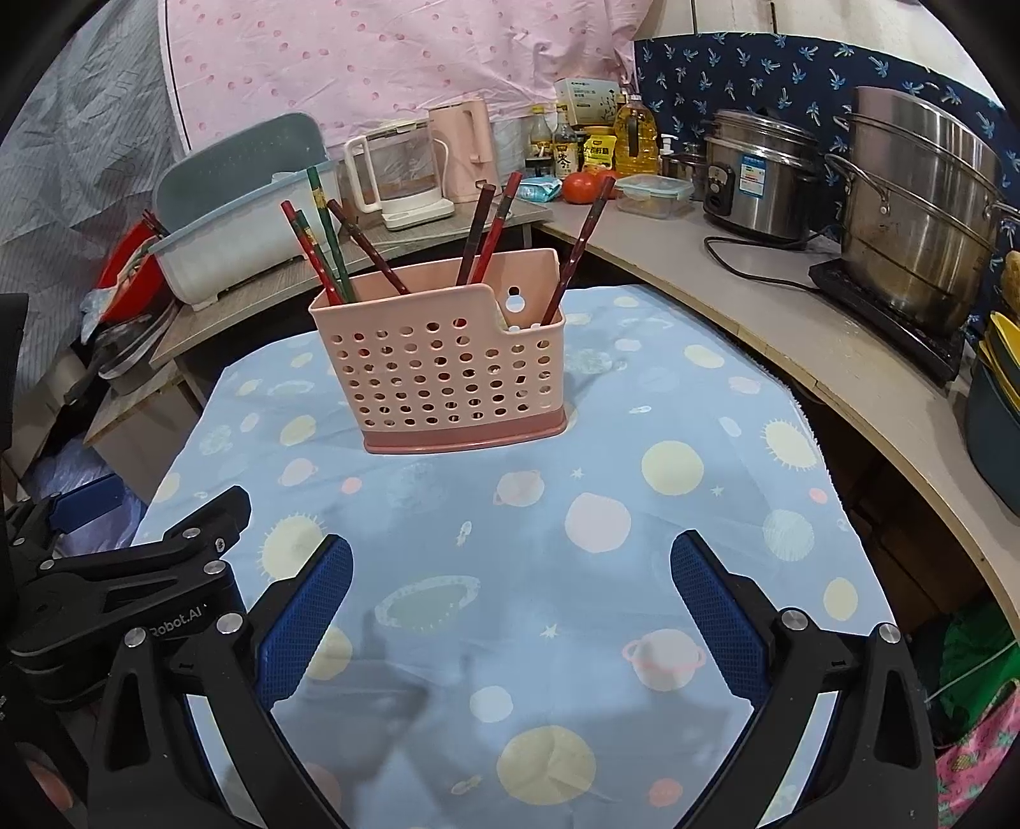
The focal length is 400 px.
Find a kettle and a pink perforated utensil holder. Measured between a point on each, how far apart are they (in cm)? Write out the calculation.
Kettle: pixel (462, 125), depth ≈ 65.4 cm
Pink perforated utensil holder: pixel (433, 370), depth ≈ 29.1 cm
Offset in the image plane ≈ 60.4 cm
Depth offset = 65.4 - 29.1 = 36.3 cm
Total distance = √(offset in the image plane² + depth offset²) = √(60.4² + 36.3²) = 70.5 cm
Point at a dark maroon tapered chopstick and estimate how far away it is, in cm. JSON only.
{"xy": [486, 194], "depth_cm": 18.9}
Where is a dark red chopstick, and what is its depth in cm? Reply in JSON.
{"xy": [607, 182], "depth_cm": 25.9}
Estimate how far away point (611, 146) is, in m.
0.806
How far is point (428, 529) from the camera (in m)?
0.288
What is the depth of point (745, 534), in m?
0.253
